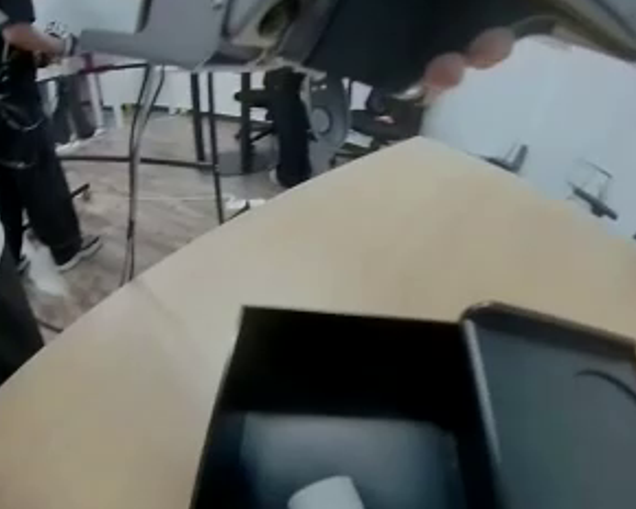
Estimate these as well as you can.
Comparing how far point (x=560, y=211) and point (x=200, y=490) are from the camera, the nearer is point (x=200, y=490).
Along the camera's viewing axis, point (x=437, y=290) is thirty-two centimetres out.
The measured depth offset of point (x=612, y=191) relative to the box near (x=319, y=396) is one hundred sixty centimetres.
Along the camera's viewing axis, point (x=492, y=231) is forty-five centimetres out.
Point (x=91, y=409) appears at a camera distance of nineteen centimetres.
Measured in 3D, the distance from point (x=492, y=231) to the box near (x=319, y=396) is thirty-eight centimetres.
